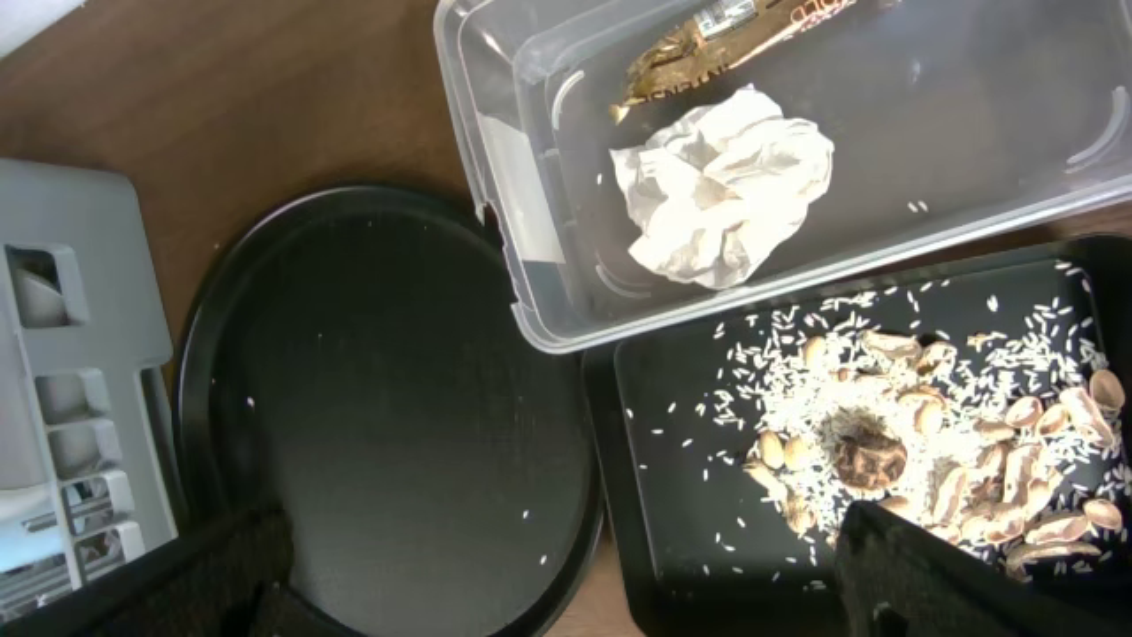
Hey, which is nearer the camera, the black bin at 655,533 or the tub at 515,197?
It looks like the tub is nearer.
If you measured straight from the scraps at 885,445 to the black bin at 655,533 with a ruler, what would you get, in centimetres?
Roughly 14.4 centimetres in a straight line.
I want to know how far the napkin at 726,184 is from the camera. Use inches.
The camera is 11.7 inches from the napkin at 726,184.
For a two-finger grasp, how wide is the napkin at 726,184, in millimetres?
109 millimetres wide.
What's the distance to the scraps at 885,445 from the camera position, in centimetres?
30.8 centimetres or so.
